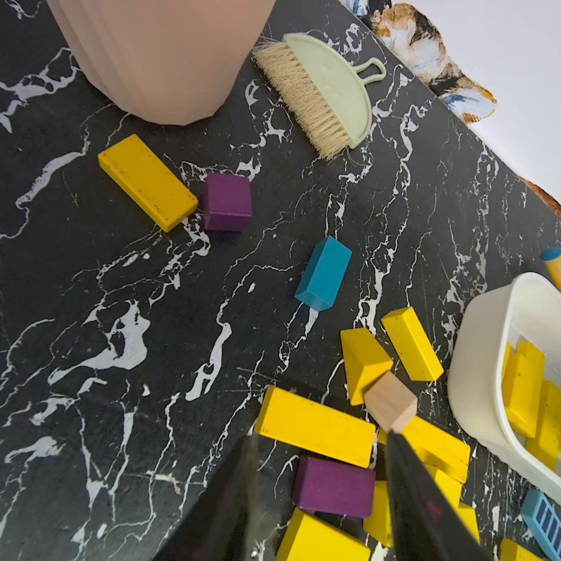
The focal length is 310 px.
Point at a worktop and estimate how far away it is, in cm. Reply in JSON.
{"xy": [30, 341], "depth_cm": 17.5}
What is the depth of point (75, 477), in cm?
17.0
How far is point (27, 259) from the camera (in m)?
0.183
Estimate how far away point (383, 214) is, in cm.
32.2
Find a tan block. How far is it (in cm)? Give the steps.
Position in the image: (389, 404)
Edges: (374, 420), (407, 387)
Apparent size = √((407 - 374)² + (420 - 387)²) = 47 px
Real size ≈ 3.3 cm
Distance from the camera = focal length × real size / apparent size = 310 × 3.3 / 47 = 21.8 cm
